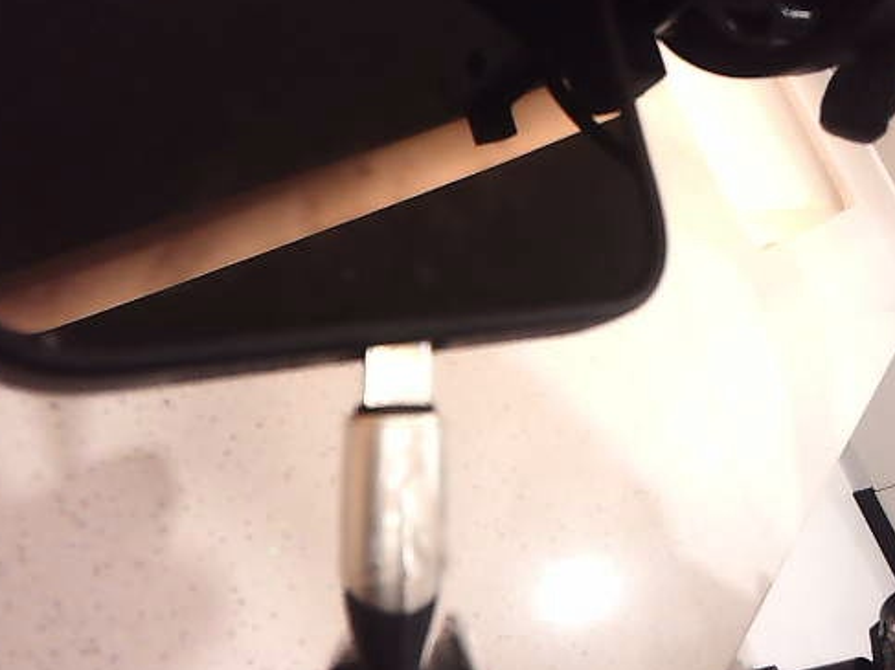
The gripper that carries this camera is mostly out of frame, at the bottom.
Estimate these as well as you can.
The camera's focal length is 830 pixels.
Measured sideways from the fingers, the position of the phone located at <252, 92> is 0.5in left.
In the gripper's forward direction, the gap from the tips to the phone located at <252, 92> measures 0.6in.
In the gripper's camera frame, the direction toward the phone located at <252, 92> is up.
